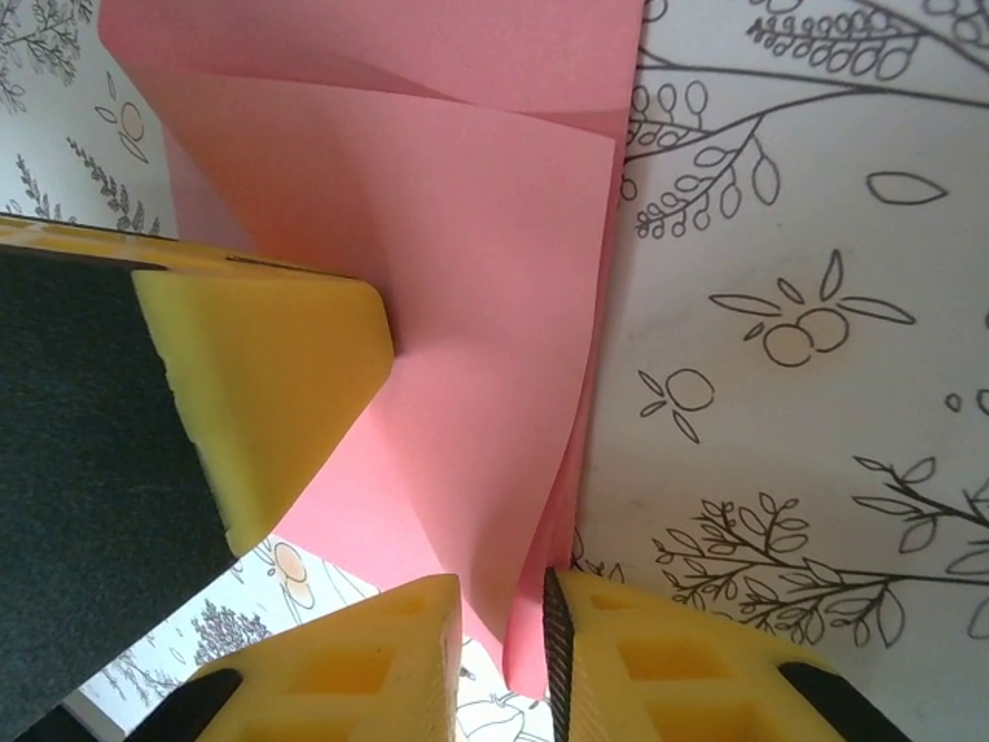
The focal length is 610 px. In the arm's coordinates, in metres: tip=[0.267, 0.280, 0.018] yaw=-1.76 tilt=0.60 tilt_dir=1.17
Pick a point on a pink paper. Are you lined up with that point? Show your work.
Pink paper: pixel (469, 209)
Where the gripper would land if lowered vertically: (524, 582)
Offset right in the image ≈ -0.008 m
Offset up in the image ≈ 0.058 m
Image right, in the arm's axes = (cos(yaw), sin(yaw)) = (cos(-1.76), sin(-1.76)) = (-0.188, -0.982)
Image up, in the arm's axes = (-sin(yaw), cos(yaw)) = (0.982, -0.188)
Move = offset right * image right + offset up * image up = -0.008 * (-0.188, -0.982) + 0.058 * (0.982, -0.188) = (0.058, -0.003) m
Goal = tip + move = (0.267, 0.280) + (0.058, -0.003) = (0.325, 0.277) m
Length of the move = sqrt(0.058^2 + (-0.003)^2) = 0.058 m
Lined up (within 0.02 m)? 0.058 >= 0.02, so no
